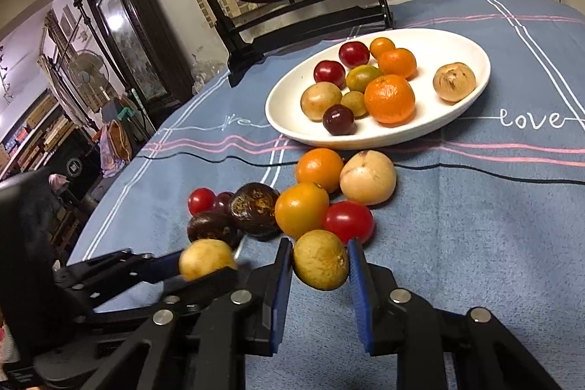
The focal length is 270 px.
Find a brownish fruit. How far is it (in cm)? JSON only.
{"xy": [320, 259], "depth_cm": 10.8}
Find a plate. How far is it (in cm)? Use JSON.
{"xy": [464, 102], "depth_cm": 17.9}
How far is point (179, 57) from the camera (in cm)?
138.2
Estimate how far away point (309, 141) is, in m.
0.217
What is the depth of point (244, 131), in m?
0.333
